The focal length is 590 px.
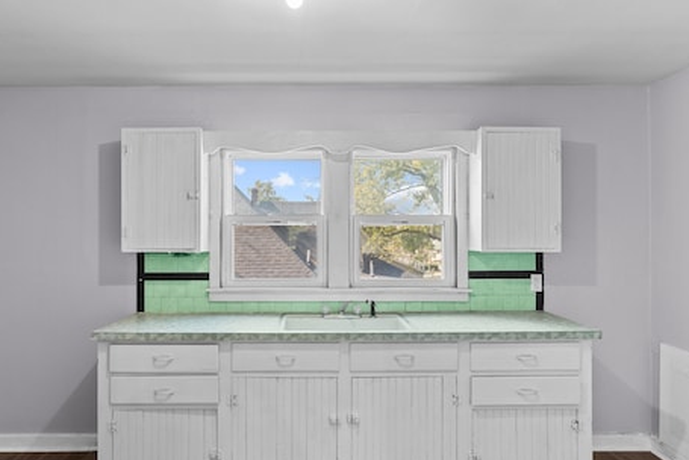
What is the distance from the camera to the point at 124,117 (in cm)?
387

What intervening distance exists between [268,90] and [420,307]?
5.74 feet

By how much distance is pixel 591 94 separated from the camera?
158 inches

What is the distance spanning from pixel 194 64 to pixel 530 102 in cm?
219

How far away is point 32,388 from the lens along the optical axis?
12.5ft

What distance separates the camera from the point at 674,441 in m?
3.74

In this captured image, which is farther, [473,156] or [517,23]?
[473,156]

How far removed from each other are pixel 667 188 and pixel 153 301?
3.36 m

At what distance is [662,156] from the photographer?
12.8 feet

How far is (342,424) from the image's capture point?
3199 millimetres

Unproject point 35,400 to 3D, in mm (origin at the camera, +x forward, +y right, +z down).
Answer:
(3799, -2039, 1124)

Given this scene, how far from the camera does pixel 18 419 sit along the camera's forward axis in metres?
3.80

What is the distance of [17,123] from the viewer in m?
3.81

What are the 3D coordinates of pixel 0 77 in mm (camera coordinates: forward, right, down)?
(3603, -2151, -952)

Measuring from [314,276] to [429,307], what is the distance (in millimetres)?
784

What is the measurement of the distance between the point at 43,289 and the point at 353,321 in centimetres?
206

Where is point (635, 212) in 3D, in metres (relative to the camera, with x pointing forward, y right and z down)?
(4.03, 1.91, -0.11)

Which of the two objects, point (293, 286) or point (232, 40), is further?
point (293, 286)

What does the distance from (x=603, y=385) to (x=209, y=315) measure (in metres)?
2.62

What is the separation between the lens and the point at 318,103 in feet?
12.9

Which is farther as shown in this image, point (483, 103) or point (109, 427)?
point (483, 103)
